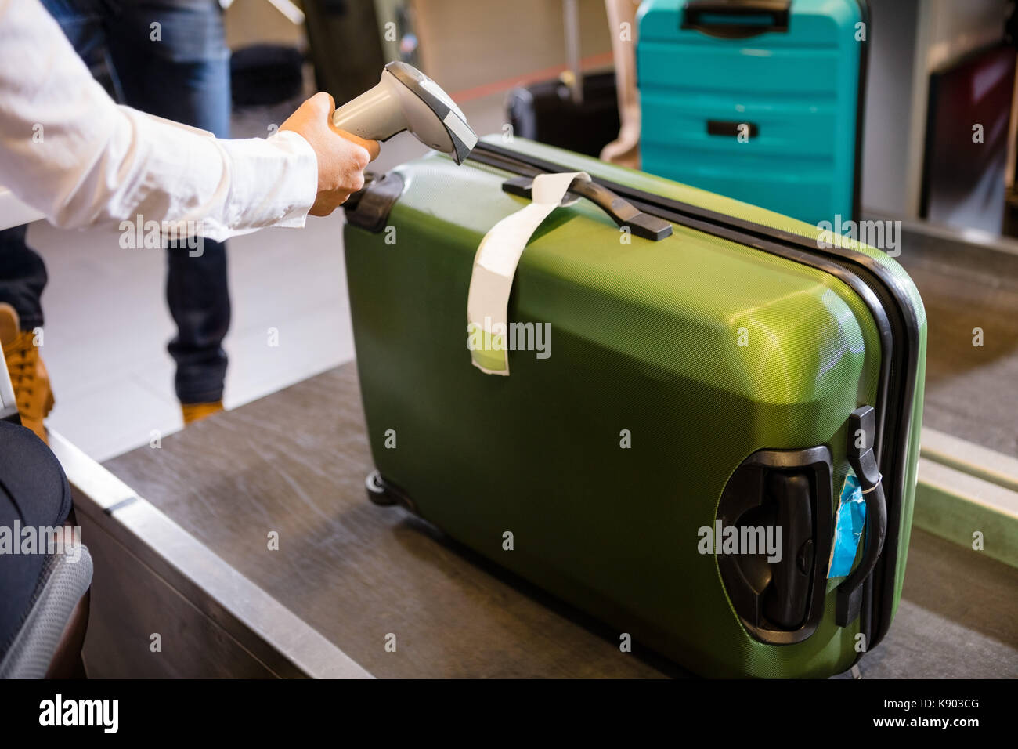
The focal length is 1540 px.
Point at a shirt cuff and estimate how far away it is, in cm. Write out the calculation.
Position in the image: (271, 182)
Edge pixels: (244, 233), (295, 132)
Size in pixels = √((295 - 244)² + (233 - 132)²) = 113 px
Physical size ≈ 11.4 cm
Depth = focal length · physical size / size in pixels = 1540 · 11.4 / 113 = 155.4 cm
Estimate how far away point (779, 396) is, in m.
1.582
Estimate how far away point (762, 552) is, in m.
1.672
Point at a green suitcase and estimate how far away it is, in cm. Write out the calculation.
Position in the image: (650, 407)
Edge pixels: (348, 223), (902, 558)
Size in pixels = √((902 - 348)² + (558 - 223)²) = 647 px
Physical size ≈ 72.9 cm
Depth = focal length · physical size / size in pixels = 1540 · 72.9 / 647 = 173.5 cm
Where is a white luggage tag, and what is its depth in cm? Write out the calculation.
Position in the image: (505, 269)
Edge pixels: (472, 363), (546, 175)
Size in pixels = √((546 - 472)² + (363 - 175)²) = 202 px
Physical size ≈ 23.3 cm
Depth = focal length · physical size / size in pixels = 1540 · 23.3 / 202 = 177.6 cm
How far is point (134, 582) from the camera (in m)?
2.124
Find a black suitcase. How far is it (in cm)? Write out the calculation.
Position in the image: (567, 114)
Edge pixels: (506, 111), (618, 114)
Size in pixels = √((618 - 506)² + (114 - 111)²) = 112 px
Physical size ≈ 25.4 cm
Depth = focal length · physical size / size in pixels = 1540 · 25.4 / 112 = 349.2 cm
